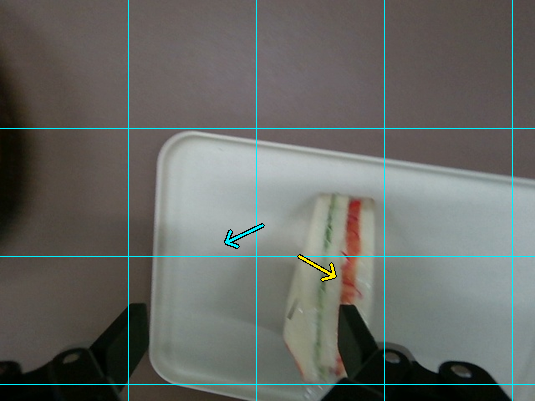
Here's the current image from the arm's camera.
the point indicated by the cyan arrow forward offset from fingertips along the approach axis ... 15.0 centimetres
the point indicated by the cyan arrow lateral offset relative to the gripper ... left: 2.9 centimetres
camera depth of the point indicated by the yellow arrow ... 24.2 centimetres
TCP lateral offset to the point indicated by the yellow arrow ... right: 6.1 centimetres
